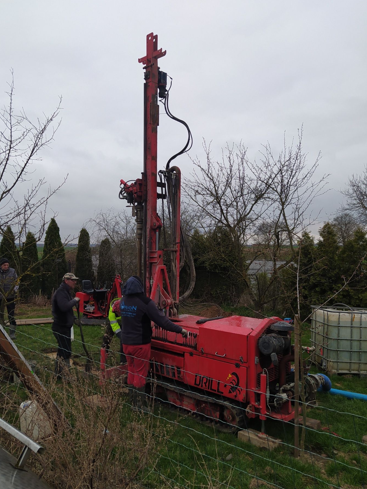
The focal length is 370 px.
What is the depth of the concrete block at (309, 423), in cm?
453.1
